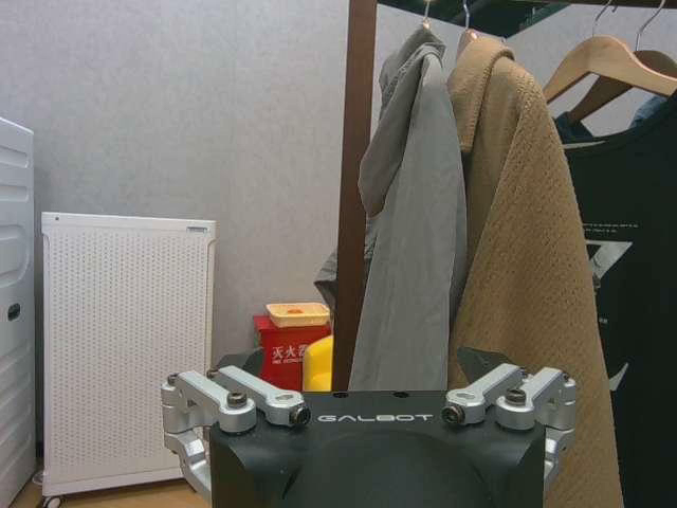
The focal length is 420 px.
[request] Work out how far pixel (292, 155) is from the camera's viewpoint. (Unit: m) Number only.
[reply] 2.04
[request] In this picture, how far from the camera is pixel (157, 207)? (Unit: m) Number only.
[reply] 1.86
[request] Is pixel (218, 298) farther from the camera than pixel (205, 313)? (Y/N)
[reply] Y
